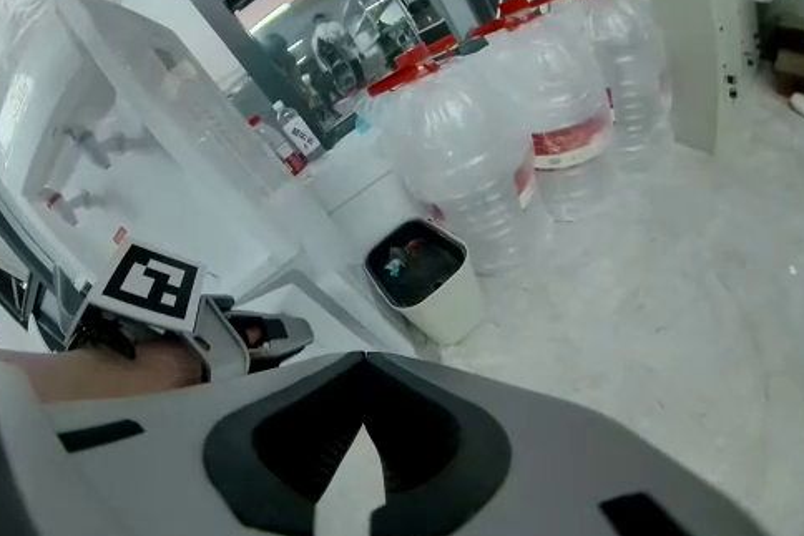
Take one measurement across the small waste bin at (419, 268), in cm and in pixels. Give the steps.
Physical size ≈ 28.2 cm
Opposite edges: (388, 236), (477, 324)
Size in the image = √((477 - 388)² + (324 - 236)²) = 125 px
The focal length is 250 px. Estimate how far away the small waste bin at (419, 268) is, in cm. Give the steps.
Depth = focal length × physical size / size in the image = 250 × 28.2 / 125 = 56.4 cm
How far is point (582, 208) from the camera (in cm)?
50.3
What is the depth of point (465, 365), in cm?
44.9
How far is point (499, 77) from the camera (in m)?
0.368
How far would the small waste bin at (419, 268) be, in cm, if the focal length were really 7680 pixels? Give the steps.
Depth = focal length × physical size / size in the image = 7680 × 28.2 / 125 = 1732.6 cm
